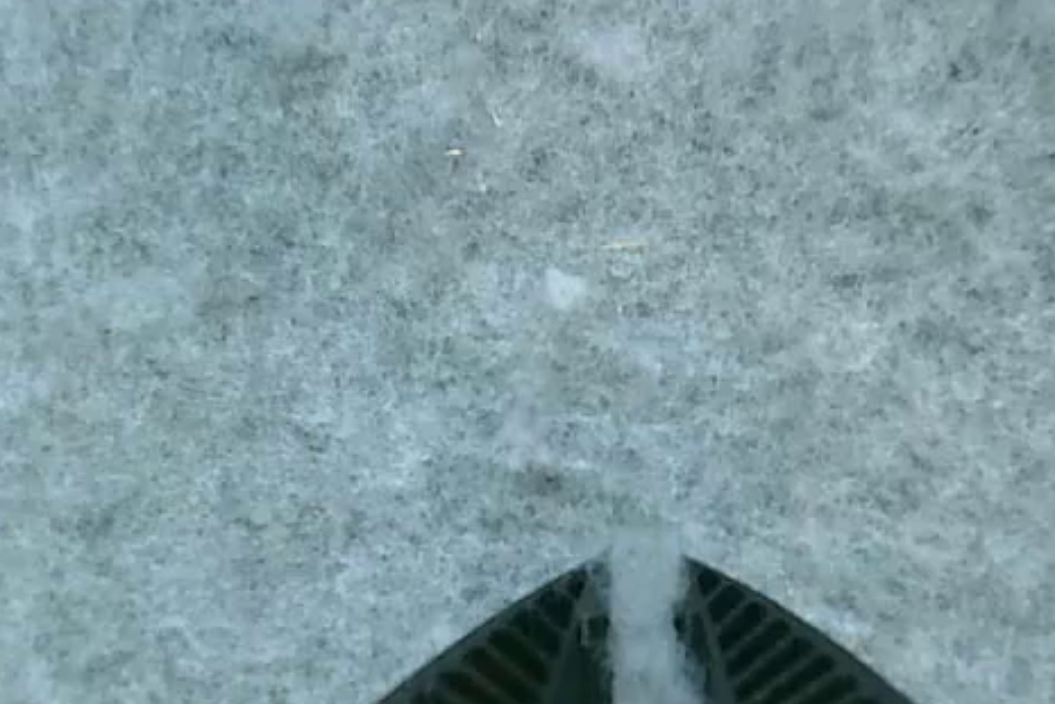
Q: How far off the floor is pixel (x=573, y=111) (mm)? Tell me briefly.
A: Relative to the floor, the height of pixel (x=573, y=111) is 0 mm.
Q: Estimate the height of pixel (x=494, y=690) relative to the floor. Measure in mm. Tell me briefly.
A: Pixel (x=494, y=690) is 34 mm above the floor.
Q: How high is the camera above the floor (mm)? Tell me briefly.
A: The lens's height over the floor is 132 mm.
